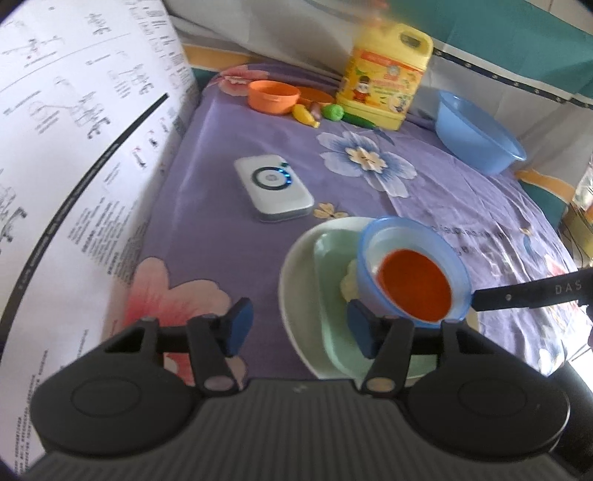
[request] distance camera pixel <275, 155>
[1] 35.0cm
[2] 50.8cm
[reply] [1]
[request] From the camera, how far is pixel <162, 225>?
[1] 10.9cm
[2] 23.8cm
[reply] [2]
[request] Please report the distance between the lens and pixel <199, 216>.
[1] 203.0cm
[2] 25.2cm
[3] 101.2cm
[4] 50.5cm
[reply] [2]
[request] Next, the distance between pixel <199, 216> and pixel <398, 334>.
[1] 21.7cm
[2] 45.8cm
[3] 96.6cm
[4] 10.3cm
[reply] [1]
[request] please estimate depth for pixel <398, 334>
[1] 39.8cm
[2] 8.6cm
[3] 85.5cm
[4] 18.5cm
[reply] [2]
[request] From this vantage point, how far off is pixel <507, 245>?
[1] 34.5cm
[2] 17.3cm
[reply] [1]
[request] How far apart are pixel <275, 155> and pixel <154, 337> in real space, point to point?
[1] 53.3cm
[2] 30.6cm
[reply] [2]
[request] How far back from the lens is pixel <154, 337>?
[1] 8.0cm
[2] 3.8cm
[reply] [1]
